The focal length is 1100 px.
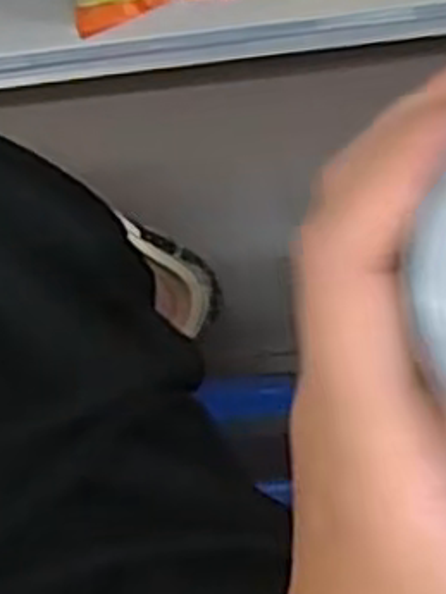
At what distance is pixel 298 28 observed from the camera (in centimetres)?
87.3

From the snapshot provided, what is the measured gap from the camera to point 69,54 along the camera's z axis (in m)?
0.878

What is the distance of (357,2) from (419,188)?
705 millimetres

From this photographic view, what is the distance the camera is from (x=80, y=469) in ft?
1.413

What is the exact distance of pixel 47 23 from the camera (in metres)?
0.857

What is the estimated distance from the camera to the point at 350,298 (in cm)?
19.4

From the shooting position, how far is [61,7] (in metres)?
0.852

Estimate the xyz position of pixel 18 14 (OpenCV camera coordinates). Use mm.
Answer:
(-163, -223, 852)

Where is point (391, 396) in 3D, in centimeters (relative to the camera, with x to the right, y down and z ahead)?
(2.9, 1.7, 19.4)

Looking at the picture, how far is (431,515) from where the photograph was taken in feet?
0.655

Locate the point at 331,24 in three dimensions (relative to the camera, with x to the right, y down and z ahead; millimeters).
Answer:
(88, -219, 876)

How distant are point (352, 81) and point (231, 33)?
0.664 ft

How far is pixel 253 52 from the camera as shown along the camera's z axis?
34.79 inches

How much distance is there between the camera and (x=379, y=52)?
100.1 cm
